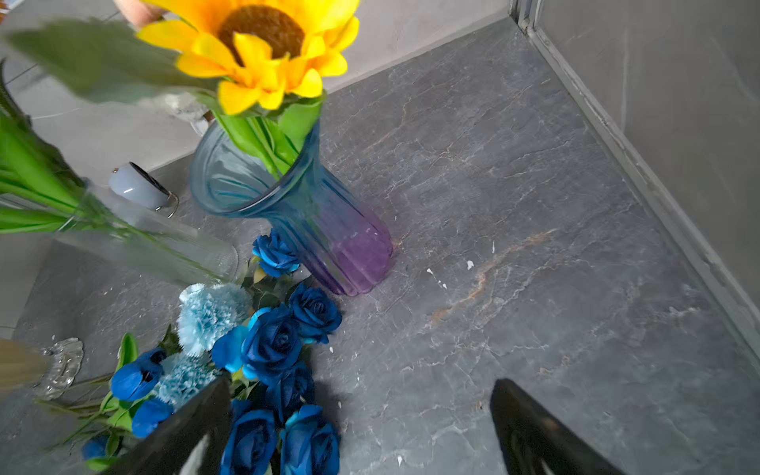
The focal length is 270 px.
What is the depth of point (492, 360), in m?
0.274
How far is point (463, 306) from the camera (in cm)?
30.2
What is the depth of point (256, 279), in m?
0.352
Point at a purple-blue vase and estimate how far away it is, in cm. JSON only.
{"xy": [318, 231], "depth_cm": 23.1}
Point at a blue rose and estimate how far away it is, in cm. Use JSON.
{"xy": [310, 436], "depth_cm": 25.5}
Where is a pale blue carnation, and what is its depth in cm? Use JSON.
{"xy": [215, 305], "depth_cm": 29.9}
